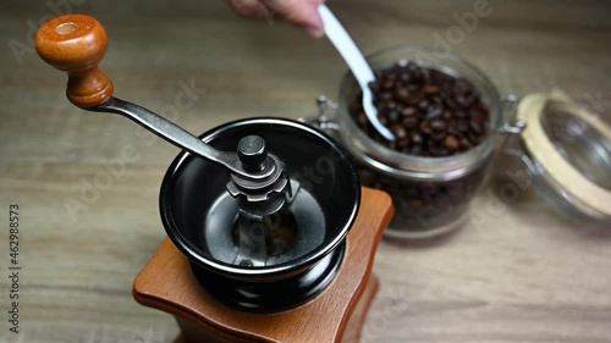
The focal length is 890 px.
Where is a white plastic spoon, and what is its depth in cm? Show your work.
Position in the image: (353, 65)
Opposite edges: (324, 5), (390, 139)
Apparent size = √((390 - 324)² + (139 - 5)²) = 149 px
Physical size ≈ 9.3 cm
Depth = focal length × physical size / apparent size = 890 × 9.3 / 149 = 55.6 cm
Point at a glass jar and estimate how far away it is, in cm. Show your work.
Position in the image: (412, 173)
Opposite edges: (402, 46), (434, 234)
Apparent size = √((434 - 402)² + (234 - 46)²) = 191 px
Physical size ≈ 11.8 cm
Depth = focal length × physical size / apparent size = 890 × 11.8 / 191 = 55.0 cm
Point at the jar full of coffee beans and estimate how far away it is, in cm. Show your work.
Position in the image: (424, 134)
Opposite edges: (405, 46), (439, 232)
Apparent size = √((439 - 405)² + (232 - 46)²) = 189 px
Physical size ≈ 11.7 cm
Depth = focal length × physical size / apparent size = 890 × 11.7 / 189 = 55.1 cm
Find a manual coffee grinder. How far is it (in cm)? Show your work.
Position in the image: (245, 217)
Opposite edges: (42, 27), (359, 327)
Apparent size = √((359 - 42)² + (327 - 27)²) = 436 px
Physical size ≈ 22.2 cm
Depth = focal length × physical size / apparent size = 890 × 22.2 / 436 = 45.3 cm
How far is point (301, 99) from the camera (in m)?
0.64
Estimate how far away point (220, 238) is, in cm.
47.3
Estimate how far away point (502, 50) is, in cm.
68.4
